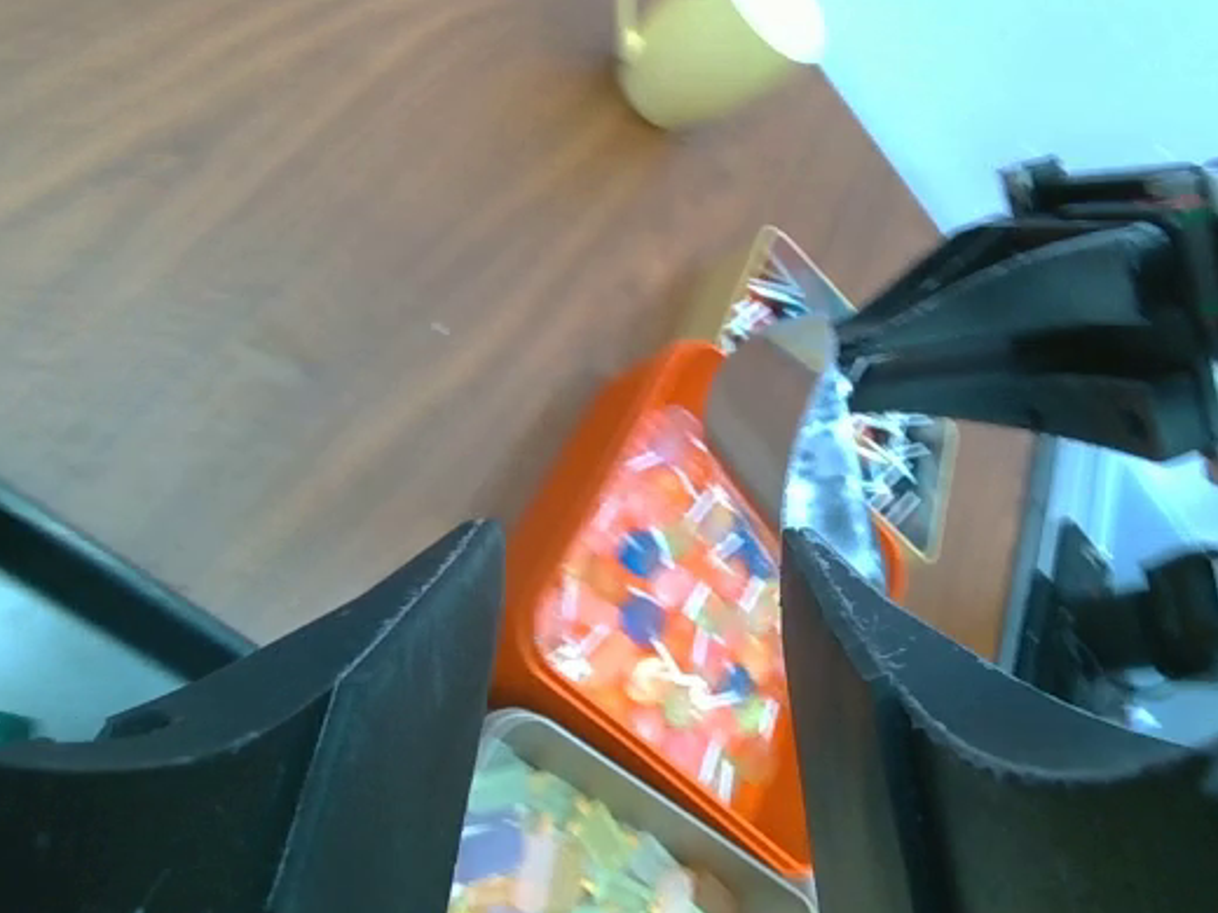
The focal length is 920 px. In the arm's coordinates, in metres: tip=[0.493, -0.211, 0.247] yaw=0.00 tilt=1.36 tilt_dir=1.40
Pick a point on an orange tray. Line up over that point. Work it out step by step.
Orange tray: pixel (542, 527)
Spot straight below the gripper: (225, 690)
Gap right in the picture ≈ 0.106 m
Gap up in the picture ≈ 0.074 m
Picture right, in the arm's axes = (cos(yaw), sin(yaw)) = (cos(0.00), sin(0.00)) = (1.000, 0.000)
Picture up, in the arm's axes = (-sin(yaw), cos(yaw)) = (0.000, 1.000)
Move = gap right × picture right + gap up × picture up = 0.106 × (1.000, 0.000) + 0.074 × (0.000, 1.000) = (0.106, 0.074) m
Target = tip + move = (0.493, -0.211) + (0.106, 0.074) = (0.599, -0.137) m
Distance to move = √(0.106² + 0.074²) = 0.129 m
Already lined up (within 0.02 m)? 0.129 ≥ 0.02, so no
